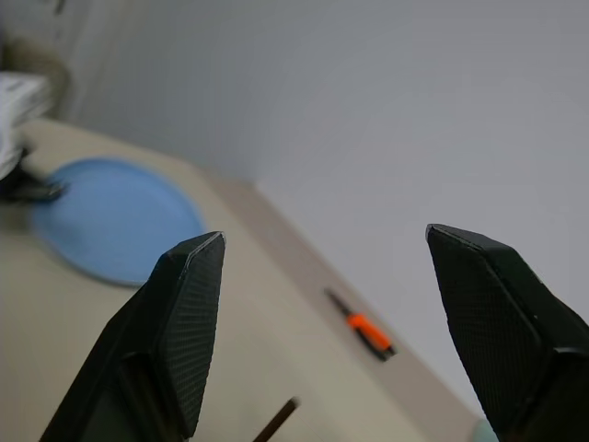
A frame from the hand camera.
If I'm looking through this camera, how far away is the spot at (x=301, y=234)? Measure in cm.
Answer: Around 83.6cm.
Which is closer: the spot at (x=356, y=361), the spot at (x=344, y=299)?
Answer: The spot at (x=356, y=361).
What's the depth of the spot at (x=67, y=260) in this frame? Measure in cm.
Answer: Around 35.0cm.
